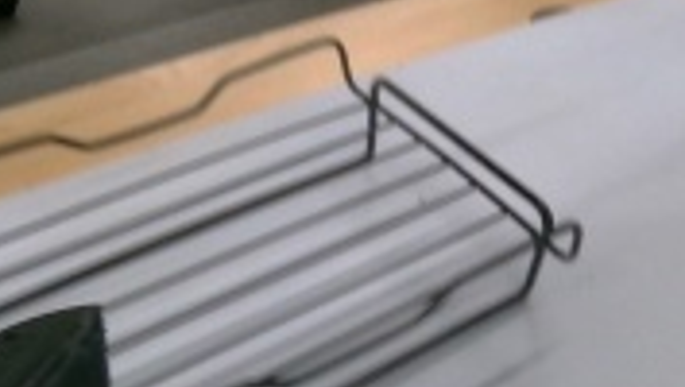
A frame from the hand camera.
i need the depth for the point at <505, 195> 39 centimetres
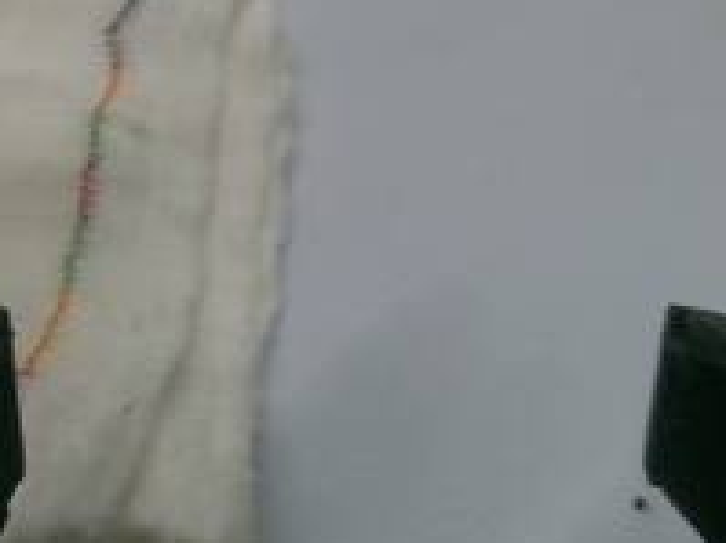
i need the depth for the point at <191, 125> 17 centimetres
